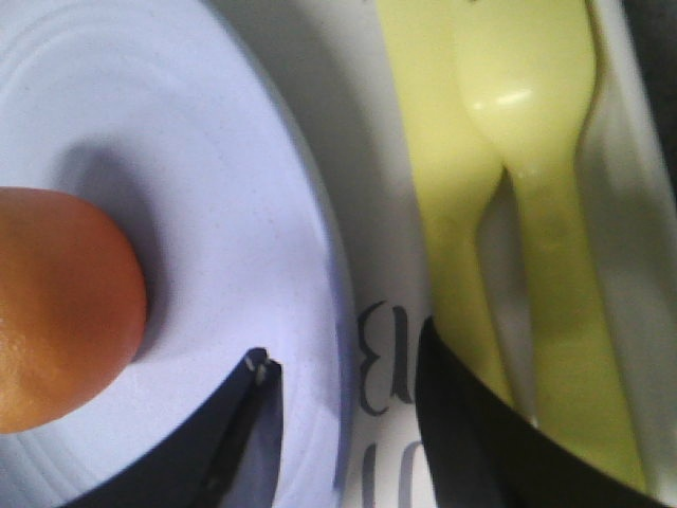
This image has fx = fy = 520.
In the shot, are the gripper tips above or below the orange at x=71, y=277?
below
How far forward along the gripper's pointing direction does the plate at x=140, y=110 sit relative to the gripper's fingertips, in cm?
about 6.8 cm
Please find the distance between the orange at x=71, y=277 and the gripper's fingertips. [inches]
about 3.0 in
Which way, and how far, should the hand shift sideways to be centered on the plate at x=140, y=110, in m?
left by 0.064 m
